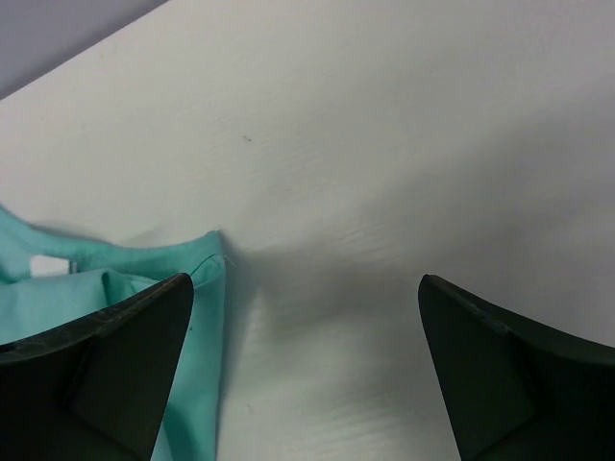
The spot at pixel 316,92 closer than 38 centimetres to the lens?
yes
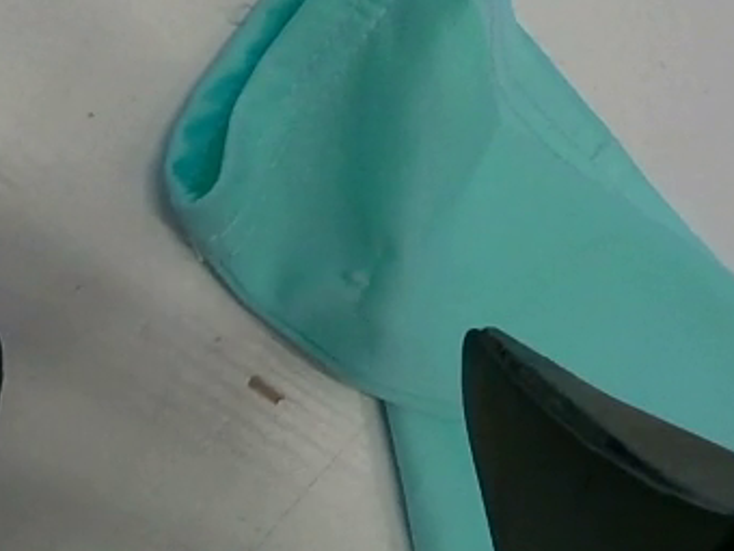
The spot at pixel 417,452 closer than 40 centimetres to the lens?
yes
